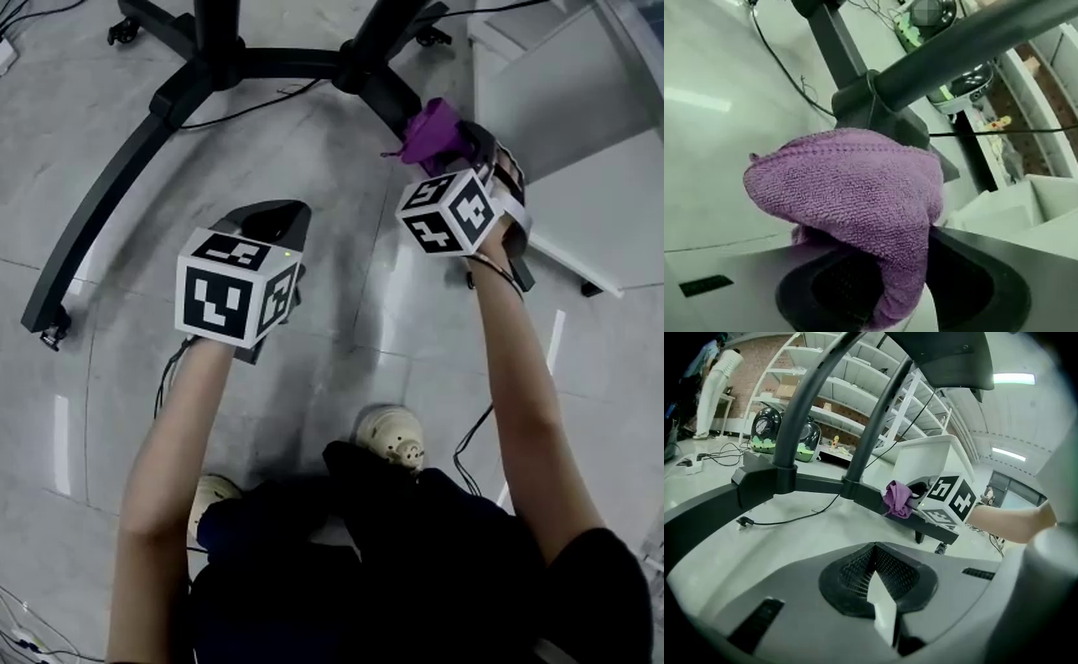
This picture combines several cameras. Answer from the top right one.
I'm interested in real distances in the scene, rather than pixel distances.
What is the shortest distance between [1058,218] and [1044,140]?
52.83 inches

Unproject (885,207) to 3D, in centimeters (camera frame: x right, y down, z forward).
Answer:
(0.6, 1.8, 7.8)

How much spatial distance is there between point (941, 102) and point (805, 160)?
964mm

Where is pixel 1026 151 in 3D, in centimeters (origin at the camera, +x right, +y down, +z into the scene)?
(133.7, -8.4, 124.6)

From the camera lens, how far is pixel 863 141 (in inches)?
3.82

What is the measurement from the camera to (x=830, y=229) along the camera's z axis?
0.077 meters

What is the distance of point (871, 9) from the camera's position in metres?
0.776

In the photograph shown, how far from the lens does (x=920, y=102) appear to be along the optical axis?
80.0 cm

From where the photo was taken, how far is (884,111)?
0.199m

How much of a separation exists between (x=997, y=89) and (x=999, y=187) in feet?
3.454

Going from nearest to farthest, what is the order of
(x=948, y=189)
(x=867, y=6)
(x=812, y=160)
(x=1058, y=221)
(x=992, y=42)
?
1. (x=812, y=160)
2. (x=992, y=42)
3. (x=1058, y=221)
4. (x=948, y=189)
5. (x=867, y=6)

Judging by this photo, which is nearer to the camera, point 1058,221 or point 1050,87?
point 1058,221

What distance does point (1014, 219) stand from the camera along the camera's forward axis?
0.407m

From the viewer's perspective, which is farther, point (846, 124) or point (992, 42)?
point (846, 124)

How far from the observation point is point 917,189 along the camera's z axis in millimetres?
90

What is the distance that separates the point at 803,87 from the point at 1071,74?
1.699 meters

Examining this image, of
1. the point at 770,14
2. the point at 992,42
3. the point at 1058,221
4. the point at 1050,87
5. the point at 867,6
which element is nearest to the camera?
the point at 992,42

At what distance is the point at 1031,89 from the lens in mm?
740

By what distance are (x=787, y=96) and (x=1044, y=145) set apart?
5.643 ft

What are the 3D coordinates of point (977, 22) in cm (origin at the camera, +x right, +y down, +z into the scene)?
(9.1, -12.7, 11.5)

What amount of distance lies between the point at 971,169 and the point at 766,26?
1.281 meters

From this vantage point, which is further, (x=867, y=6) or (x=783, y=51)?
(x=867, y=6)

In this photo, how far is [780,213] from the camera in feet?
0.280
